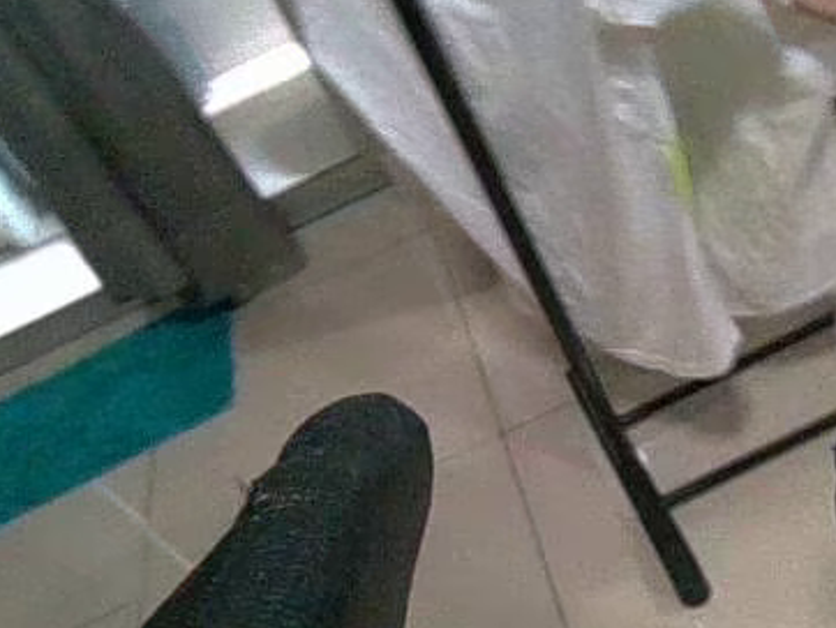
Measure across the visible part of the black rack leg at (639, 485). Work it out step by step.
Physical span ≈ 26.0 cm
Edge pixels: (584, 378), (700, 604)
Span in the image = √((700 - 584)² + (604 - 378)²) = 254 px
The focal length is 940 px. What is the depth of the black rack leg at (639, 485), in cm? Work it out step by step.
Distance from the camera = focal length · physical span / span in the image = 940 · 26.0 / 254 = 96.2 cm
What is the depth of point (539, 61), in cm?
71.0
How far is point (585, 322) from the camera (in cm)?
92.9
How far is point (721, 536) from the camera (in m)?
1.004
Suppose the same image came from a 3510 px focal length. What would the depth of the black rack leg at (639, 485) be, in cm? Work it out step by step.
Distance from the camera = focal length · physical span / span in the image = 3510 · 26.0 / 254 = 359.3 cm
